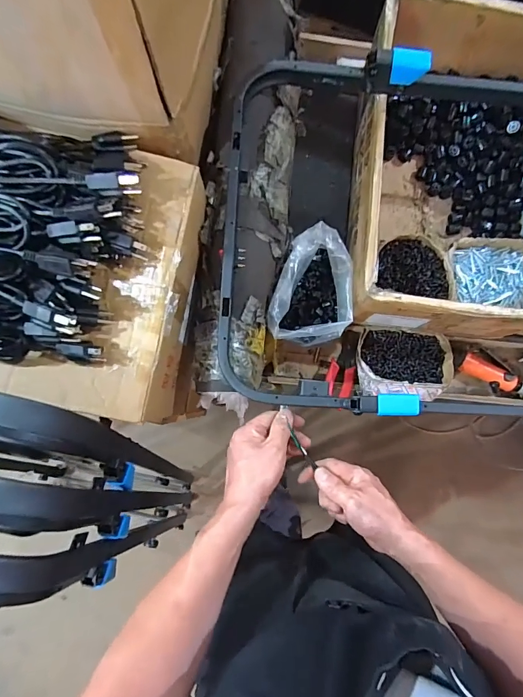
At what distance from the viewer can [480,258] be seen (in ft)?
2.31

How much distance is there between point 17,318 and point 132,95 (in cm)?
28.0

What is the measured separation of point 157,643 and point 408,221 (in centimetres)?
78.8

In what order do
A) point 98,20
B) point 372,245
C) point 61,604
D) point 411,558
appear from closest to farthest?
point 98,20 → point 411,558 → point 372,245 → point 61,604

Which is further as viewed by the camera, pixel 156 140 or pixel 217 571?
pixel 156 140

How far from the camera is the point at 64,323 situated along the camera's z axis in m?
0.43

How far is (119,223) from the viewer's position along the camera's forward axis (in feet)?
1.53

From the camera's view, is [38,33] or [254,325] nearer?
[38,33]

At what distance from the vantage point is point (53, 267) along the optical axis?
0.43 m

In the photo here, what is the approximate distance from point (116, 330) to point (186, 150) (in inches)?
10.95

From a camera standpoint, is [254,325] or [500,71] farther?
[500,71]

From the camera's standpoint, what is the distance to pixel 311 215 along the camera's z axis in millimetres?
781

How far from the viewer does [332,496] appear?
48.9cm

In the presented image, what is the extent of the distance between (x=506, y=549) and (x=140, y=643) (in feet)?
5.35

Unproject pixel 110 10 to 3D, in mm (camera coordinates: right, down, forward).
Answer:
(-131, -295, 360)

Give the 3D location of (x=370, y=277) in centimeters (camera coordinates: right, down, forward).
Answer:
(16.7, -10.6, 57.4)

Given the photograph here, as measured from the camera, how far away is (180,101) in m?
0.50

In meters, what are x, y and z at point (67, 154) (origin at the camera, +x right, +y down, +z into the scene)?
(-0.232, -0.234, 0.492)

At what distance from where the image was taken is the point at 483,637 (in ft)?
1.21

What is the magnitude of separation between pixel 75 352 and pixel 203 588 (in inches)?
11.93

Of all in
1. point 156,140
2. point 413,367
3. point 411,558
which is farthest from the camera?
point 413,367

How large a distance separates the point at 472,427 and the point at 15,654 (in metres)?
1.85

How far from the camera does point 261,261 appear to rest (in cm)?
59.0
